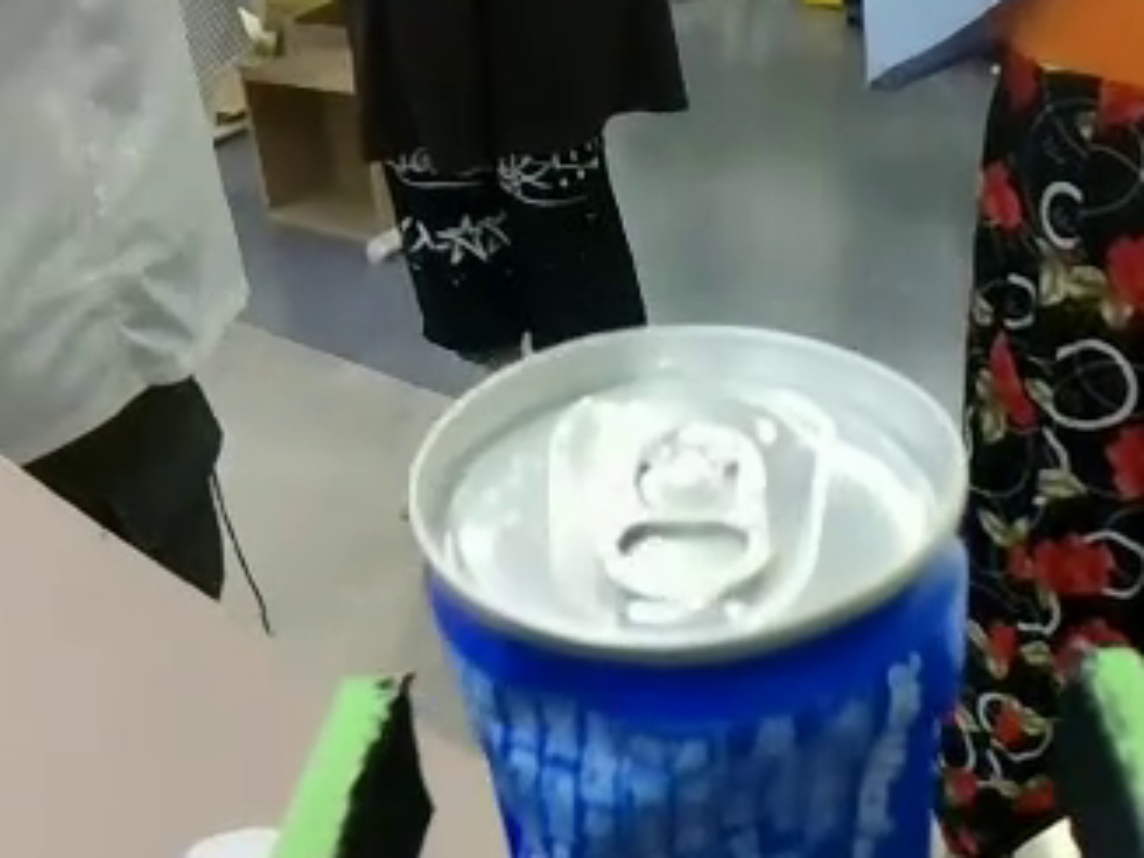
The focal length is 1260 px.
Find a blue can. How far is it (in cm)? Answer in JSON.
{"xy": [701, 761], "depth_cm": 10.0}
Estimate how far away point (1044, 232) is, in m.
0.654
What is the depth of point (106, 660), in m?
0.272
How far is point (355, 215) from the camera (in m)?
2.580
